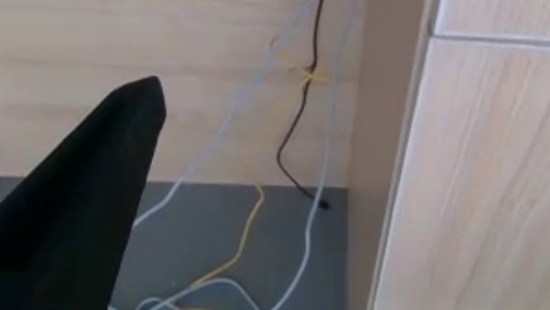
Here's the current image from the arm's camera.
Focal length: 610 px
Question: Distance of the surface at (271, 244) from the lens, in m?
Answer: 1.188 m.

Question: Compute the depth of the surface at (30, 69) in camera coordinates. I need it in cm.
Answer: 111.4 cm.

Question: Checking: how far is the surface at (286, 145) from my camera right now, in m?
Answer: 1.181 m.

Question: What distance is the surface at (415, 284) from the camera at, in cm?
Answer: 60.3 cm.

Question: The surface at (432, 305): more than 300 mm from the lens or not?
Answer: Yes.

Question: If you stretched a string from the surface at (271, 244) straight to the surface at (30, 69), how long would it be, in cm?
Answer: 50.6 cm.

